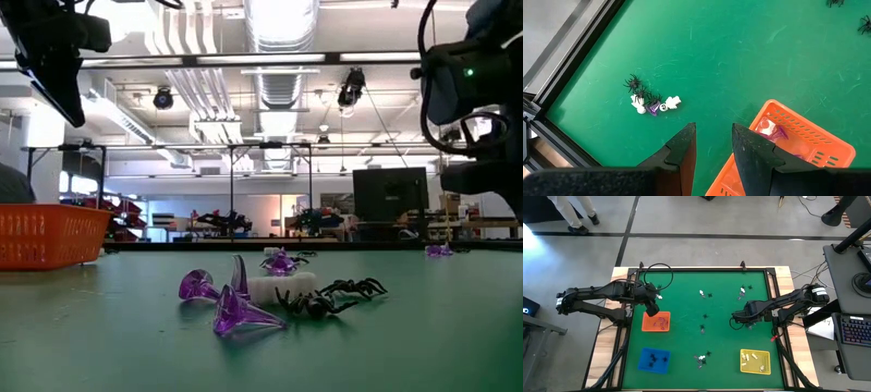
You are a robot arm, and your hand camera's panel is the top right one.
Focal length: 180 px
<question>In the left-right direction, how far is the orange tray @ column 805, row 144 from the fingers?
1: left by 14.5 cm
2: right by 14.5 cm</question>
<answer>2: right by 14.5 cm</answer>
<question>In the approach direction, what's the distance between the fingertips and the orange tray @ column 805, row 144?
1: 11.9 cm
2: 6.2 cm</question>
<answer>1: 11.9 cm</answer>
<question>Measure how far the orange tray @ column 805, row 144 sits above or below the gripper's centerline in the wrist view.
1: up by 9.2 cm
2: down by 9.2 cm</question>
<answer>2: down by 9.2 cm</answer>
